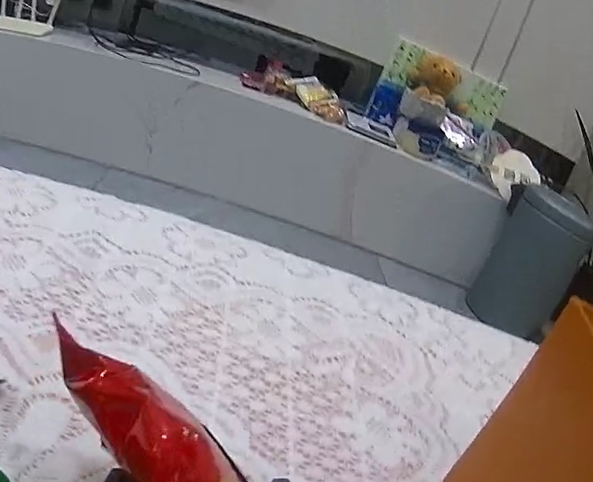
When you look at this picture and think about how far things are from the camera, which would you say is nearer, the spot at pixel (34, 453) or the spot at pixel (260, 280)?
the spot at pixel (34, 453)

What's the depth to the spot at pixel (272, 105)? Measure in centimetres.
roughly 152.5 cm

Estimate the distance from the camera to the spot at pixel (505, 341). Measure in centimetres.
roughly 46.0 cm

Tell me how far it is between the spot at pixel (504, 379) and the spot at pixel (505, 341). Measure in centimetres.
roughly 6.7 cm

